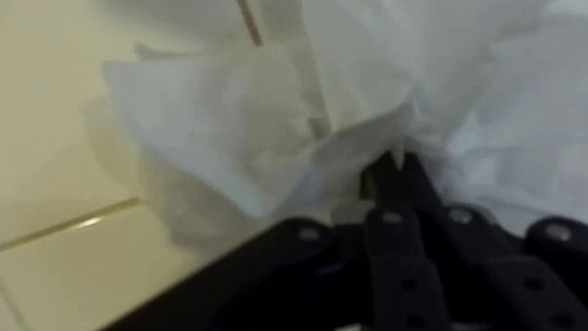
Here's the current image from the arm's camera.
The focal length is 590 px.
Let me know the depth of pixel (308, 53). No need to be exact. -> 6 in.
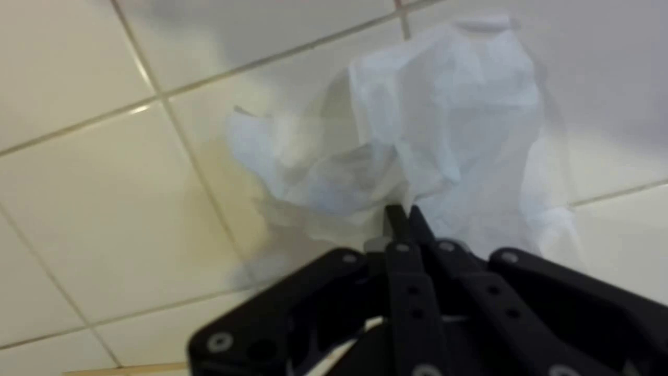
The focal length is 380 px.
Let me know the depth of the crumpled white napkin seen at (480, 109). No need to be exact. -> 6 in.
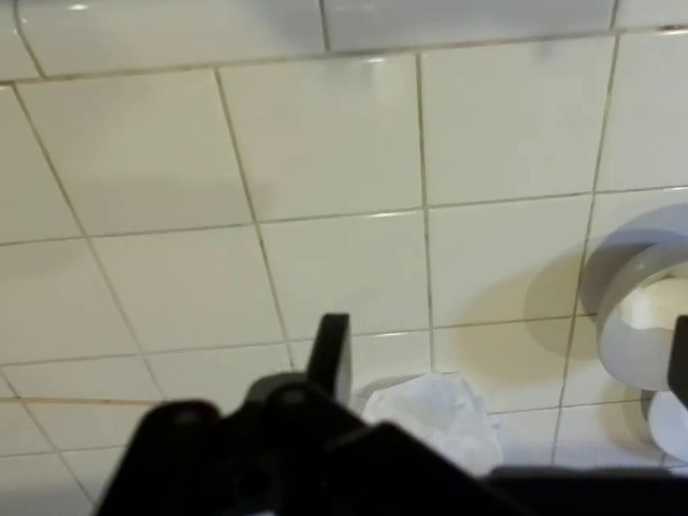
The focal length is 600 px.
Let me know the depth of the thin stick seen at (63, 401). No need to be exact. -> 20 in.
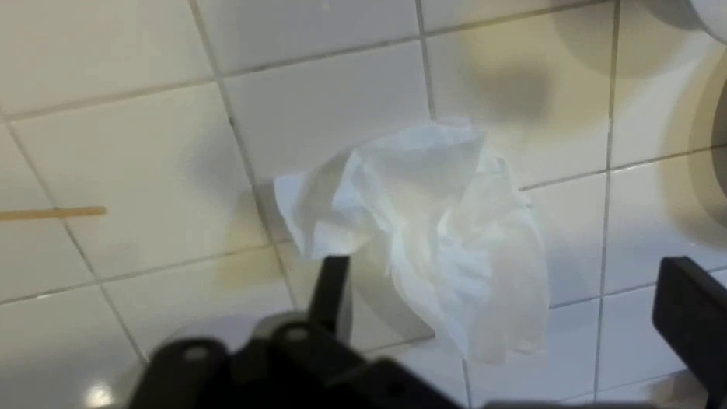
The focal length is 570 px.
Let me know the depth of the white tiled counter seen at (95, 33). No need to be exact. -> 11 in.
